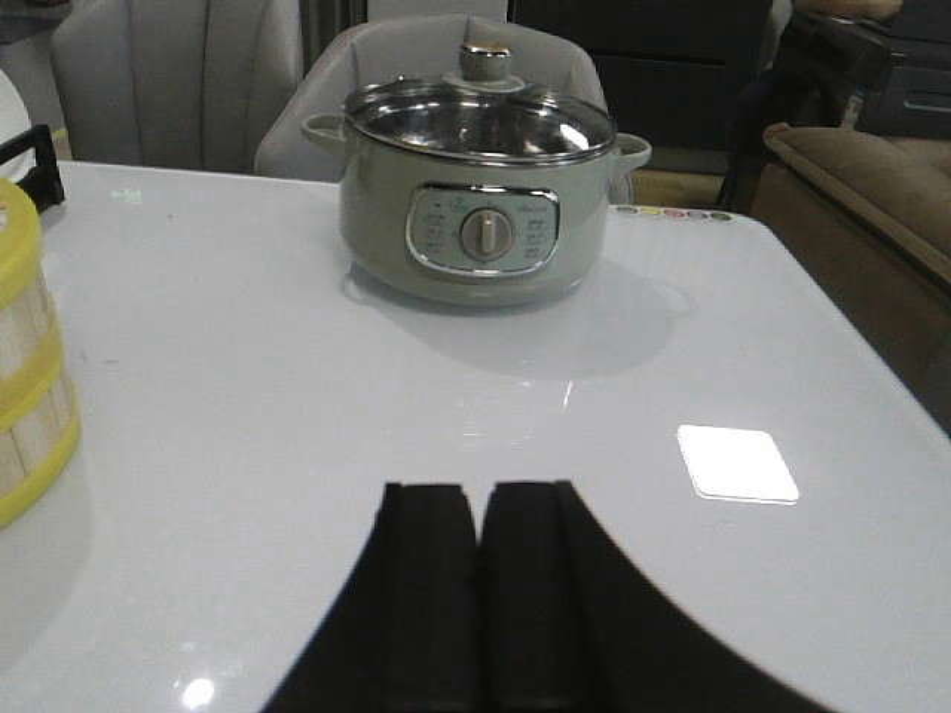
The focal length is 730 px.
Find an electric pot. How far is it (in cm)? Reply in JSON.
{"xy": [480, 171], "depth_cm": 55.1}
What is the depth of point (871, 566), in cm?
42.5
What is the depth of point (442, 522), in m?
0.104
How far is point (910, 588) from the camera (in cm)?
41.4
